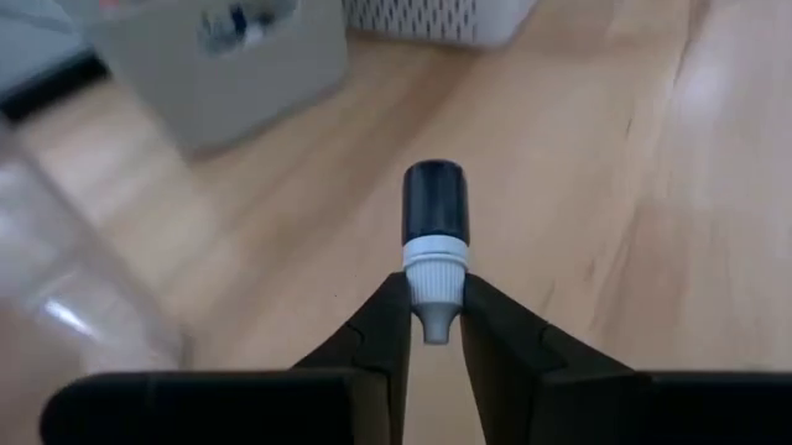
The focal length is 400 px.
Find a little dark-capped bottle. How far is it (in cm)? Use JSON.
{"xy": [436, 207], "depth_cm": 11.1}
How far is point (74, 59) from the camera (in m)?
0.306
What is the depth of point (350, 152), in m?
0.216
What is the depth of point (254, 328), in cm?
15.3
